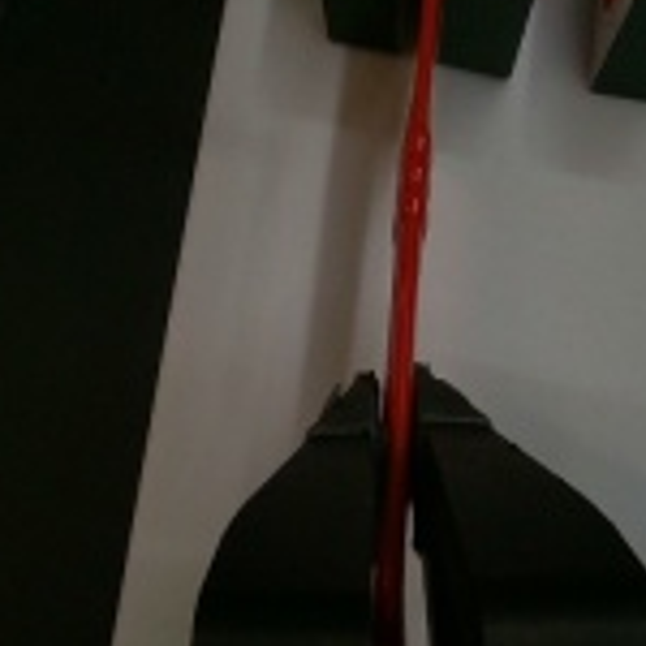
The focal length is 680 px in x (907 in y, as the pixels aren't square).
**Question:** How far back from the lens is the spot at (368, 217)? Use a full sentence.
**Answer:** Measured from the camera, the spot at (368, 217) is 183 millimetres away.

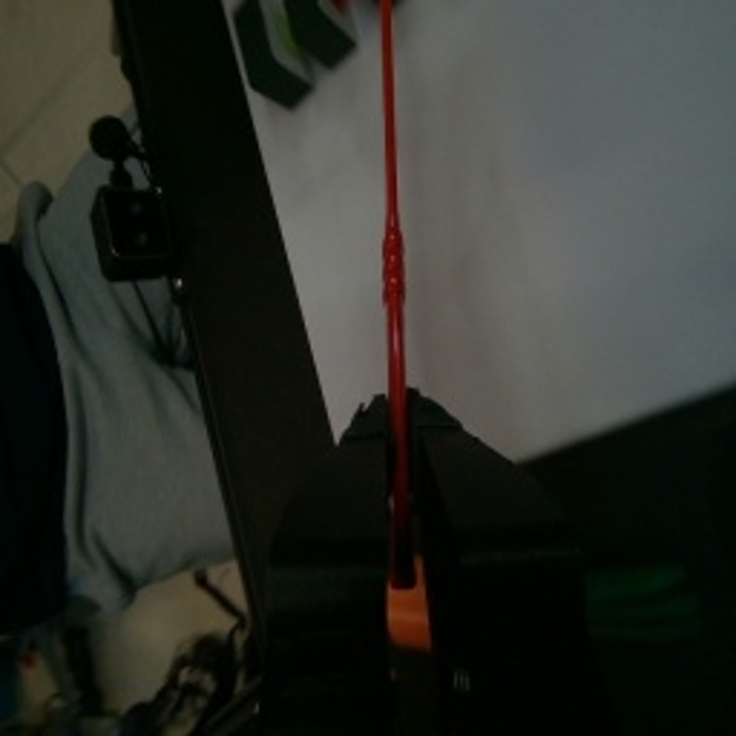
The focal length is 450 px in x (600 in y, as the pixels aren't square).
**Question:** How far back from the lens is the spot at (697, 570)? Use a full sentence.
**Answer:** Measured from the camera, the spot at (697, 570) is 187 millimetres away.

